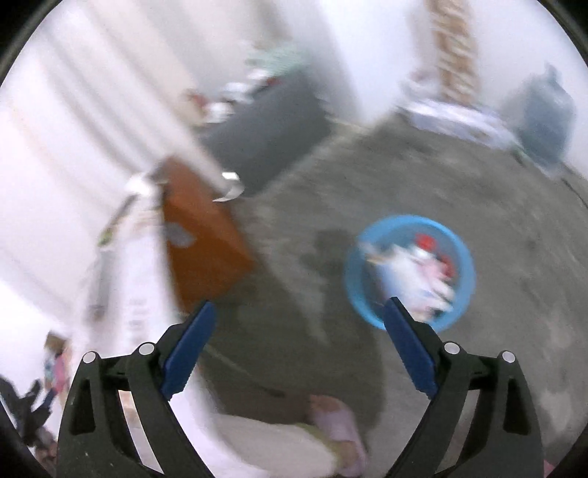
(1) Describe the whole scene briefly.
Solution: A blurry view looks down on a grey indoor floor, with two dark gripper fingers with blue tips at the bottom edge. A round blue basin holding various items sits on the floor, and a white surface runs along the left. Beyond that surface are a brown box-like object and a dark grey one, with more items near the pale walls.
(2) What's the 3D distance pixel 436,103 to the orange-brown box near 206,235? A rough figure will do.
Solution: approximately 117cm
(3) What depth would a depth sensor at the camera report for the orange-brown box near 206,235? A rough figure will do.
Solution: approximately 67cm
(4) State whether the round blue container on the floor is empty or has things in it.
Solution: It has things in it.
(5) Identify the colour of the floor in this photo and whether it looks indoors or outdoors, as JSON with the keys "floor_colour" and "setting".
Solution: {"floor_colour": "grey", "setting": "indoors"}
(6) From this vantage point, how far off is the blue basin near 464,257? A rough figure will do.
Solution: approximately 38cm
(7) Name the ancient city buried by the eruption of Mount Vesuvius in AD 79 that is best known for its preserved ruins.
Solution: Pompeii
